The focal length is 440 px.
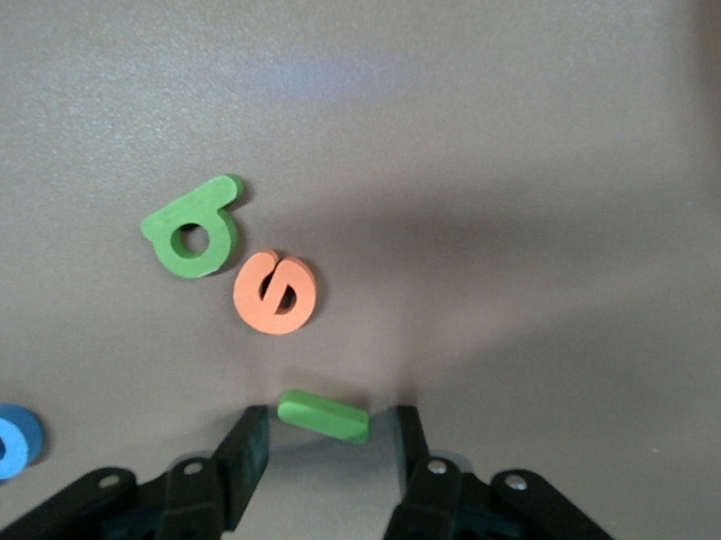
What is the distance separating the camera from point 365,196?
0.452 ft

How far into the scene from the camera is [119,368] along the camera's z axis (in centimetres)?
14.9

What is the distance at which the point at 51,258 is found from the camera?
0.461ft

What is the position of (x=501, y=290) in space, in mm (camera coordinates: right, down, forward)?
(46, 6, 145)

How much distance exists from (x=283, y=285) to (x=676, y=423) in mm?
149

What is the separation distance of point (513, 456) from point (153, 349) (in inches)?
5.26

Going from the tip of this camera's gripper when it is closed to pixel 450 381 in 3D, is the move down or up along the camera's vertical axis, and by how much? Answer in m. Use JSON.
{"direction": "up", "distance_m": 0.021}

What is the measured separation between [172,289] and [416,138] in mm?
92

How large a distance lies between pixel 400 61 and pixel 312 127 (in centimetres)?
3.3

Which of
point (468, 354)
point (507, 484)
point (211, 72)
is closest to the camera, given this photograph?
point (507, 484)

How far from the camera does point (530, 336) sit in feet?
0.49

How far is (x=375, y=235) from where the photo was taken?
14.1cm

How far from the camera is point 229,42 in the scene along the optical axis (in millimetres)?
127

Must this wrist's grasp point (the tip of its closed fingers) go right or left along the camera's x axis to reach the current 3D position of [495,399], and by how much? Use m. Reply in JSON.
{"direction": "right", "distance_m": 0.057}

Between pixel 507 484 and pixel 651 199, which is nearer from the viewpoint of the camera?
pixel 507 484

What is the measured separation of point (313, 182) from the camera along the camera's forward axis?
5.38 inches

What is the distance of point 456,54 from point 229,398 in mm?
135

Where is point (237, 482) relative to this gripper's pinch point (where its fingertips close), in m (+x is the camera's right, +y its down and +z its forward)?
(-0.025, 0.000, -0.042)

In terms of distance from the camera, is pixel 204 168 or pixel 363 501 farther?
pixel 363 501

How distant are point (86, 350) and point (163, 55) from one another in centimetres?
10.0

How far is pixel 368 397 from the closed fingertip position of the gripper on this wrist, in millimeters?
23

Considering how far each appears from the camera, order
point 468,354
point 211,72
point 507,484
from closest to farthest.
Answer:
point 507,484 → point 211,72 → point 468,354

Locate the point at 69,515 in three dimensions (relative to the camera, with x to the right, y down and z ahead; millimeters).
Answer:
(-65, 54, 96)

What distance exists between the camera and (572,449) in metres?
0.16

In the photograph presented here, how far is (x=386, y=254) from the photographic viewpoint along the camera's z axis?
5.59 inches

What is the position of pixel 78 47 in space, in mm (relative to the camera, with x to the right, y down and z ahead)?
(-84, -66, 127)

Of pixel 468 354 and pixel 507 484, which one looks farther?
pixel 468 354
